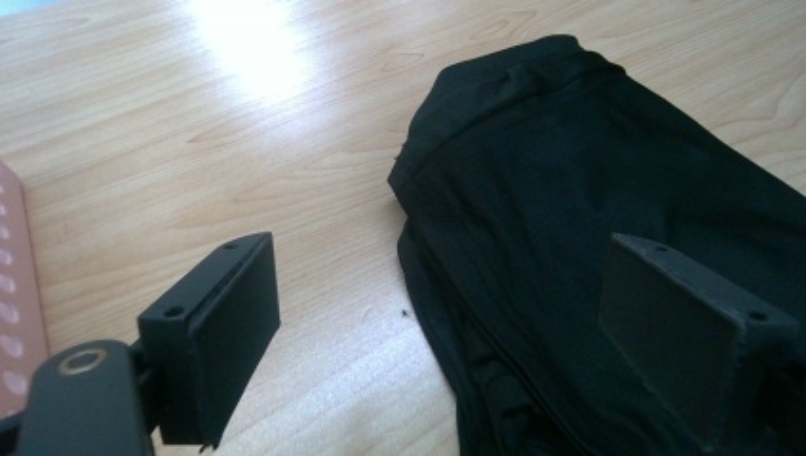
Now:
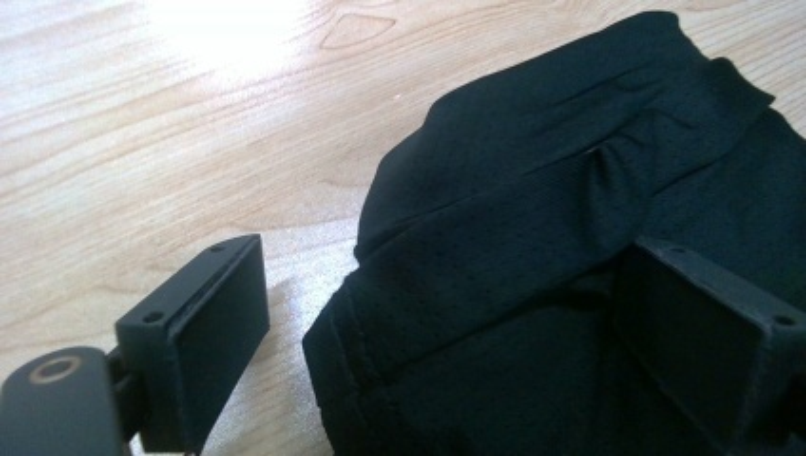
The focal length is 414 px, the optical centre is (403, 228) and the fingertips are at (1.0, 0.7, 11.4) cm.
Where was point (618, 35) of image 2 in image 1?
[537, 44]
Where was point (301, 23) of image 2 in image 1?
[369, 60]
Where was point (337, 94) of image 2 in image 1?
[393, 91]
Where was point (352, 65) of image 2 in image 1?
[400, 78]
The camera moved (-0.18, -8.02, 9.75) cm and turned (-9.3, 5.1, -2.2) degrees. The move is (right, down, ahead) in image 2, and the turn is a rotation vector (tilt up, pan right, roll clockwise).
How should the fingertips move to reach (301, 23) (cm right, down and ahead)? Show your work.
In image 1: (369, 60)
Lens distortion: small
Corrected for the turn = (369, 60) rotated by (9.3, -5.1, 2.2) degrees = (335, -29)
Parallax in y = -29 - 23 = -52 px
Pixels from centre = -29 - 228 = -257 px
Depth = (focal length * move down - pixels from centre * move ahead) / parallax = (414 * (-8.02) - (-257) * 9.75) / (-52) = (-3320.28 - (-2505.75)) / (-52) = -814.53 / (-52) = 15.7 cm
Right of the camera = (x - centre x) * depth / focal length = (301 - 403) * 15.7 / 414 = -3.9 cm
Down from the camera = (y - centre y) * depth / focal length = (23 - 228) * 15.7 / 414 = -7.8 cm
Offset = (right, down, depth) - fingertips = (-3.9, -7.8, 15.7) - (1.0, 0.7, 11.4) = (-4.9, -8.5, 4.3) cm
Between the fingers? no
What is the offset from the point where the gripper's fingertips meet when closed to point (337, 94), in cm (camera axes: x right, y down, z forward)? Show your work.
In image 1: (393, 91)
Lens distortion: small
Corrected for the turn = (393, 91) rotated by (9.3, -5.1, 2.2) degrees = (361, 9)
Parallax in y = 9 - 94 = -85 px
Pixels from centre = 9 - 228 = -219 px
Depth = (focal length * move down - pixels from centre * move ahead) / parallax = (414 * (-8.02) - (-219) * 9.75) / (-85) = (-3320.28 - (-2135.25)) / (-85) = -1185.03 / (-85) = 13.9 cm
Right of the camera = (x - centre x) * depth / focal length = (337 - 403) * 13.9 / 414 = -2.2 cm
Down from the camera = (y - centre y) * depth / focal length = (94 - 228) * 13.9 / 414 = -4.5 cm
Offset = (right, down, depth) - fingertips = (-2.2, -4.5, 13.9) - (1.0, 0.7, 11.4) = (-3.2, -5.2, 2.5) cm
Between the fingers? no
